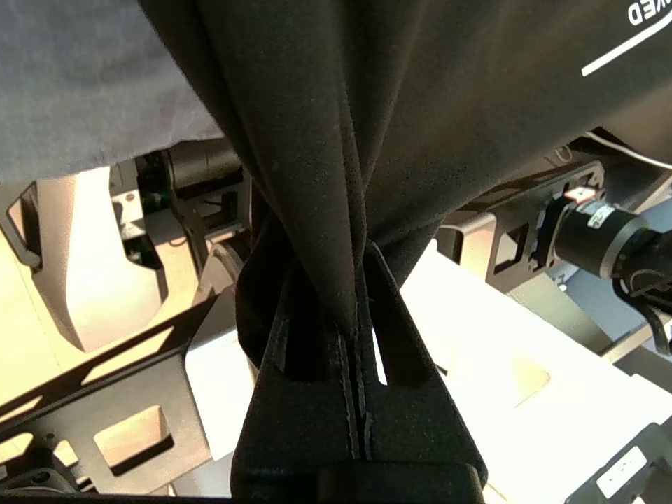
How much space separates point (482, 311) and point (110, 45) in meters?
0.310

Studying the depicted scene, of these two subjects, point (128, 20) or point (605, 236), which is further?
point (605, 236)

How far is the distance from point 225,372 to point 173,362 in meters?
0.044

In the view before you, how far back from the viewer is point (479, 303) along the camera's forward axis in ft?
1.196

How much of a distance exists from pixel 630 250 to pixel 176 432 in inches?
19.84

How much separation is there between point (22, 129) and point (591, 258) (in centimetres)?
56.7

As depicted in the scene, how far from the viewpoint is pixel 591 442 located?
0.281 m

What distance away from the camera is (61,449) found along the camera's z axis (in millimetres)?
307

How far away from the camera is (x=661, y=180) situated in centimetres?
120.1

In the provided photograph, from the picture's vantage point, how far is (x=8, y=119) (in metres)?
0.130

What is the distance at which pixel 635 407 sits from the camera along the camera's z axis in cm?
29.4

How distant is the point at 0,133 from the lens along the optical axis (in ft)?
0.442

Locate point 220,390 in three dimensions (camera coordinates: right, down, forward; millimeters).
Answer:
(-93, 111, 355)

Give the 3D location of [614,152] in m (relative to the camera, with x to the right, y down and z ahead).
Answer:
(0.742, -0.267, 1.285)

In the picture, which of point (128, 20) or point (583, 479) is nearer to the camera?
point (128, 20)

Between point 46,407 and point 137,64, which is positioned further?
point 46,407

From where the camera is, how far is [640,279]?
51.2 centimetres

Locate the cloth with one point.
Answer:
(336, 140)
